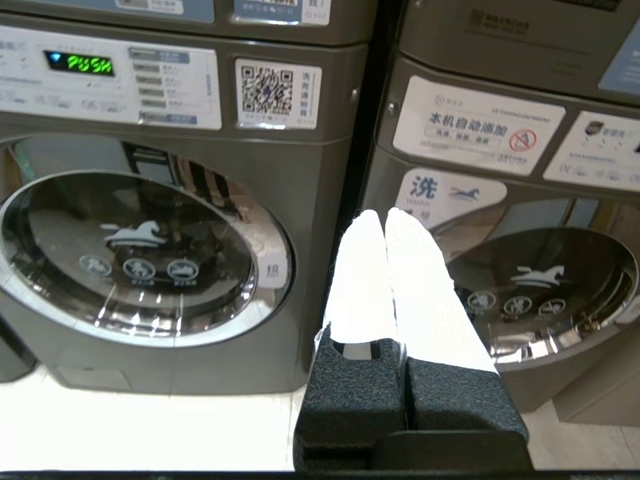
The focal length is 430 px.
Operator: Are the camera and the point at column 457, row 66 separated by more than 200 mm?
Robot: yes
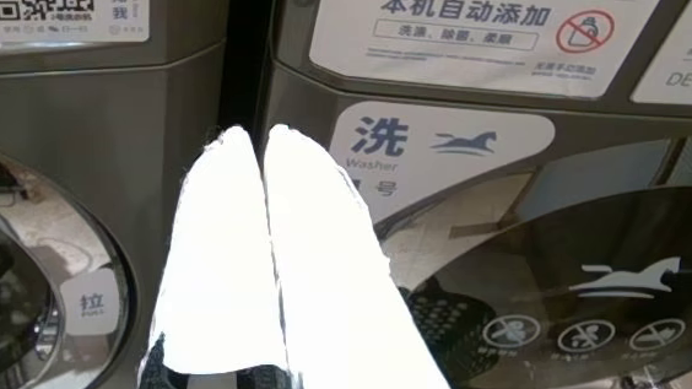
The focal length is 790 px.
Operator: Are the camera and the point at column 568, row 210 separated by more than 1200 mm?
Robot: no
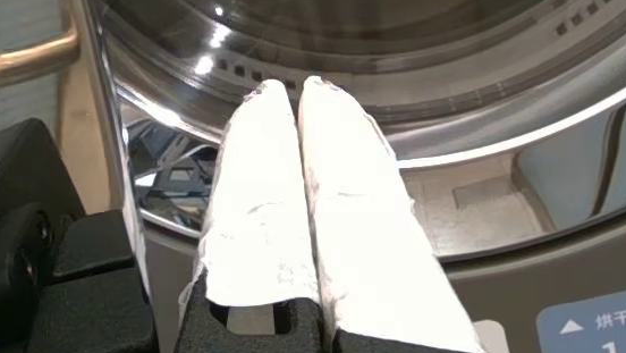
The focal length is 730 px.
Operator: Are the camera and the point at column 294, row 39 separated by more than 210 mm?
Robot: yes
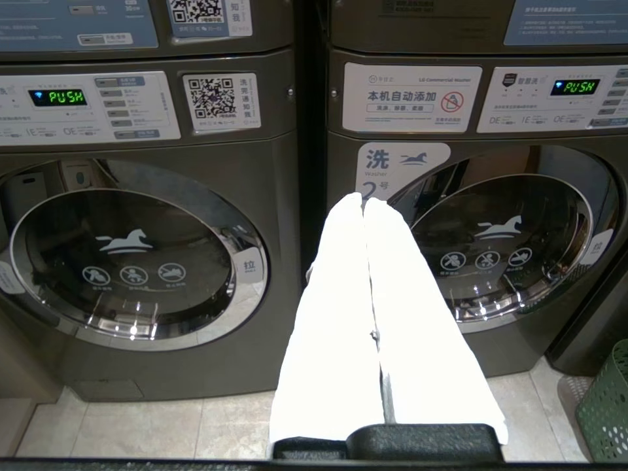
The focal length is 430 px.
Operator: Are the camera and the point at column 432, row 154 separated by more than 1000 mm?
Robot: no
